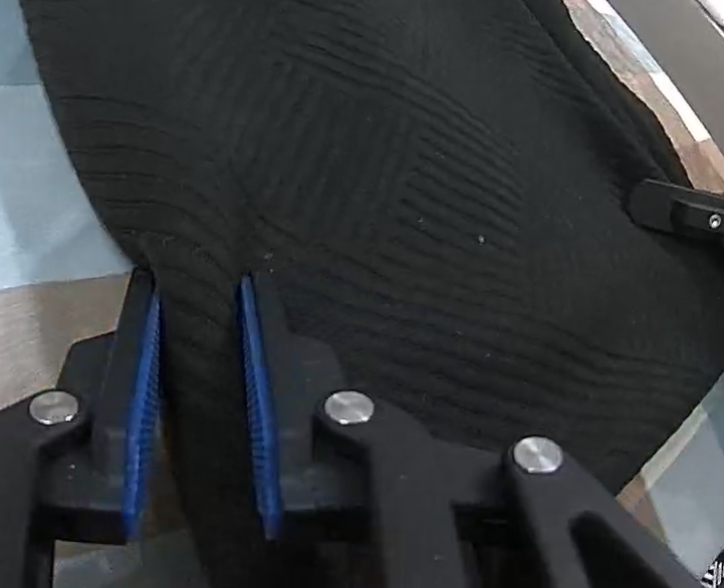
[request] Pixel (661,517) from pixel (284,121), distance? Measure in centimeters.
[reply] 19.6 centimeters
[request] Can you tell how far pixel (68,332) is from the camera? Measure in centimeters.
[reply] 12.9 centimeters
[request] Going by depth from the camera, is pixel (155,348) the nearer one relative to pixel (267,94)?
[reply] yes
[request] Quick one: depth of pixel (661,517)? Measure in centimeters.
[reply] 20.3 centimeters
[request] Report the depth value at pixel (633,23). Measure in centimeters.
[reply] 50.1 centimeters
